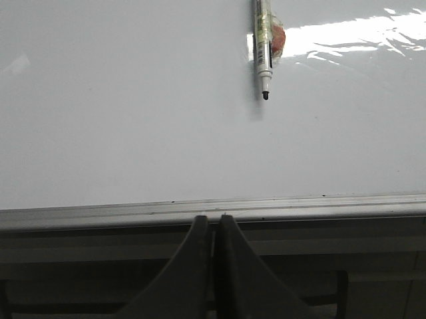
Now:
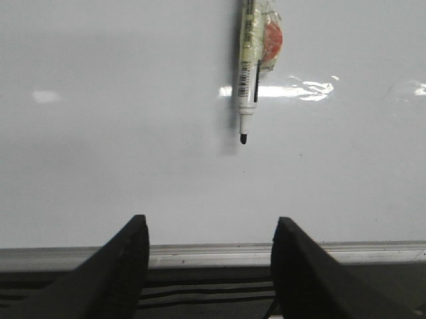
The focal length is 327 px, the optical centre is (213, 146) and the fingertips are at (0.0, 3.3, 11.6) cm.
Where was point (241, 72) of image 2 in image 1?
[258, 49]
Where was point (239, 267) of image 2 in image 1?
[277, 219]
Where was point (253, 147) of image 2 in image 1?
[276, 113]
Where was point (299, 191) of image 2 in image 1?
[320, 147]
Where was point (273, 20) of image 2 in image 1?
[276, 23]
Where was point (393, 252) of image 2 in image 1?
[424, 201]
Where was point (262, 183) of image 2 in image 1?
[287, 141]
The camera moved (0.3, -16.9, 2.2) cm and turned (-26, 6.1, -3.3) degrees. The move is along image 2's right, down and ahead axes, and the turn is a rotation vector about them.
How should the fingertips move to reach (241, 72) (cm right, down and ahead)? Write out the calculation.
Same point in image 1: (258, 49)
Lens distortion: small
With the camera's turn undone = (258, 49) rotated by (26, -6.1, 3.3) degrees = (242, -148)
Shift in y = -148 - 72 = -220 px
Pixels from centre = -148 - 146 = -294 px
Depth = (focal length * move down - pixels from centre * move ahead) / shift = (327 * (-16.9) - (-294) * 2.2) / (-220) = (-5526.3 - (-646.8)) / (-220) = -4879.5 / (-220) = 22.2 cm
Right of the camera = (x - centre x) * depth / focal length = (241 - 213) * 22.2 / 327 = 1.9 cm
Down from the camera = (y - centre y) * depth / focal length = (72 - 146) * 22.2 / 327 = -5.0 cm
From the fingertips = (right, down, depth) - fingertips = (1.9, -5.0, 22.2) - (0.0, 3.3, 11.6) = (1.9, -8.3, 10.6) cm
Would the fingertips close on that exact spot? no
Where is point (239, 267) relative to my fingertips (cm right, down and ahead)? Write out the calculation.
Same point in image 1: (277, 219)
Lens distortion: small
With the camera's turn undone = (277, 219) rotated by (26, -6.1, 3.3) degrees = (241, 71)
Shift in y = 71 - 267 = -196 px
Pixels from centre = 71 - 146 = -75 px
Depth = (focal length * move down - pixels from centre * move ahead) / shift = (327 * (-16.9) - (-75) * 2.2) / (-196) = (-5526.3 - (-165)) / (-196) = -5361.3 / (-196) = 27.4 cm
Right of the camera = (x - centre x) * depth / focal length = (239 - 213) * 27.4 / 327 = 2.2 cm
Down from the camera = (y - centre y) * depth / focal length = (267 - 146) * 27.4 / 327 = 10.1 cm
From the fingertips = (right, down, depth) - fingertips = (2.2, 10.1, 27.4) - (0.0, 3.3, 11.6) = (2.2, 6.8, 15.8) cm
Would the fingertips close on that exact spot? no
